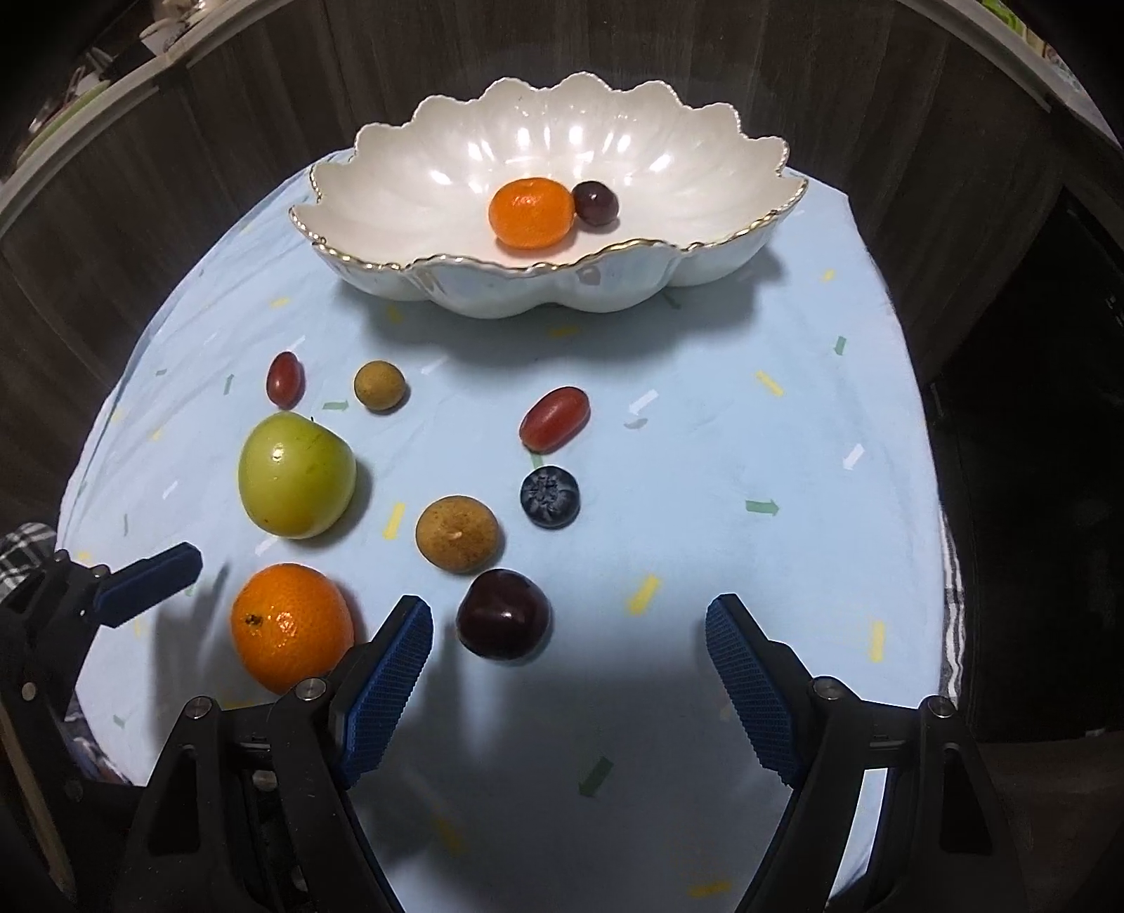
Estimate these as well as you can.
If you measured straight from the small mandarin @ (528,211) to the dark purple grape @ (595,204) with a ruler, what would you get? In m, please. 0.041 metres
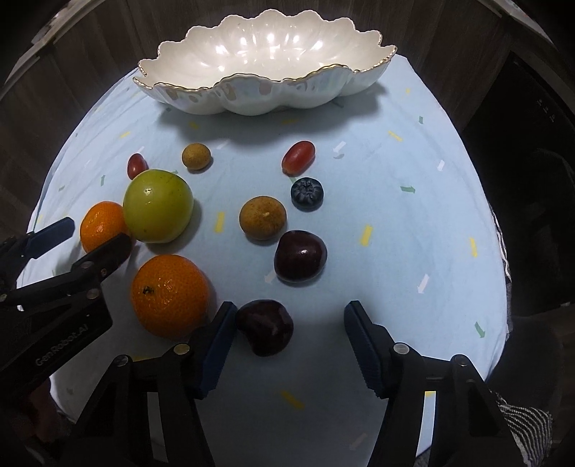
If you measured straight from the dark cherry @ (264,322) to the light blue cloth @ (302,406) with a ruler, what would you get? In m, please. 0.058 metres
